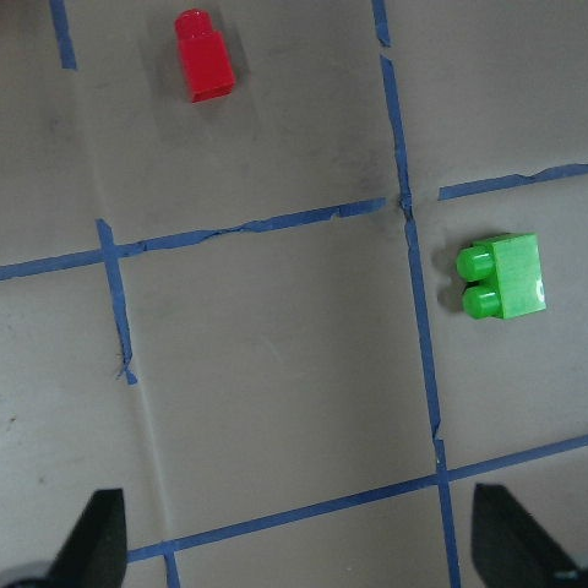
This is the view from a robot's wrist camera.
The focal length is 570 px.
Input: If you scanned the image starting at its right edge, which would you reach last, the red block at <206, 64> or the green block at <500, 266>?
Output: the red block
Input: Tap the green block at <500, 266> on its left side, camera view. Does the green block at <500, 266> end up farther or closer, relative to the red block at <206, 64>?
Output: farther
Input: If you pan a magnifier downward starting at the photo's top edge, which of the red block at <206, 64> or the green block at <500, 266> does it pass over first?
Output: the red block
